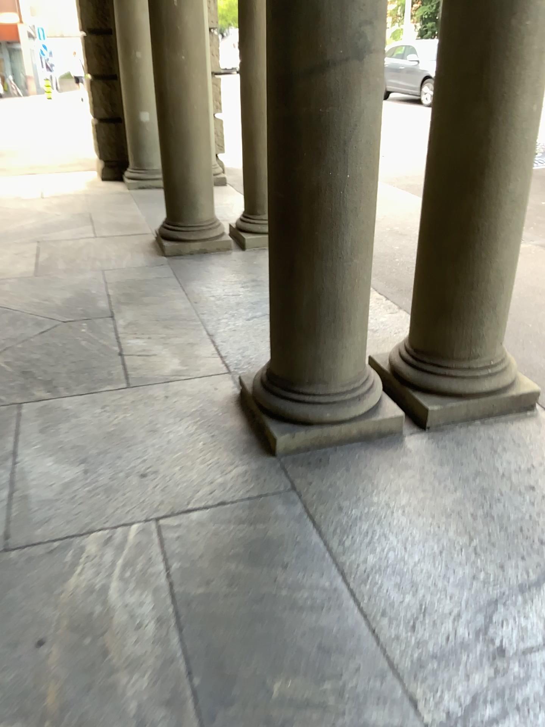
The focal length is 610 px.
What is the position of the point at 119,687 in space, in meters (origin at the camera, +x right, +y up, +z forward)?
(-0.39, -0.84, 1.54)

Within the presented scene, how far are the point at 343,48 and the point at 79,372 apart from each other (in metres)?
2.01

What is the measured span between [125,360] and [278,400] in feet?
3.66

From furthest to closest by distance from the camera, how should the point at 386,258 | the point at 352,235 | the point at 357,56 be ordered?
the point at 386,258 > the point at 352,235 > the point at 357,56

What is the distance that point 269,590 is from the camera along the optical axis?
181 cm

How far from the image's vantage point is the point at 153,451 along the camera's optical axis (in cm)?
248

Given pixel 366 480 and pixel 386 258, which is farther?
pixel 386 258

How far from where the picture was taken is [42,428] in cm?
263

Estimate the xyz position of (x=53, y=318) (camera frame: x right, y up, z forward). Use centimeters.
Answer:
(-135, 23, 378)

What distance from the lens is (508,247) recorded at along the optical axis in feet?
7.92

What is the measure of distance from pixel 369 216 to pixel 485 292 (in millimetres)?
655

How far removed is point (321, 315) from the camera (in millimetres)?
2301

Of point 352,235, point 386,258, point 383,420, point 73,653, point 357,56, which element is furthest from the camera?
point 386,258

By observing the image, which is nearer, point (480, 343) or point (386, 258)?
point (480, 343)

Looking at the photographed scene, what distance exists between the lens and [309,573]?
1.88m

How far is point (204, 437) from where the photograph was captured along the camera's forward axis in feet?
8.44

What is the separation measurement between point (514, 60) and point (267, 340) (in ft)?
5.82

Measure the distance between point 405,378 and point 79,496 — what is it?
4.80 ft

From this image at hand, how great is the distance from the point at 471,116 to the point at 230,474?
1608 mm

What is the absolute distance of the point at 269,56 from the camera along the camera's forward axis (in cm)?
204

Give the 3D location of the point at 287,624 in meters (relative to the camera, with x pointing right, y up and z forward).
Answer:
(0.04, -0.75, 1.70)

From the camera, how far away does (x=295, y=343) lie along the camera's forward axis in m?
2.41

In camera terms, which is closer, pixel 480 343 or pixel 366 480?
pixel 366 480
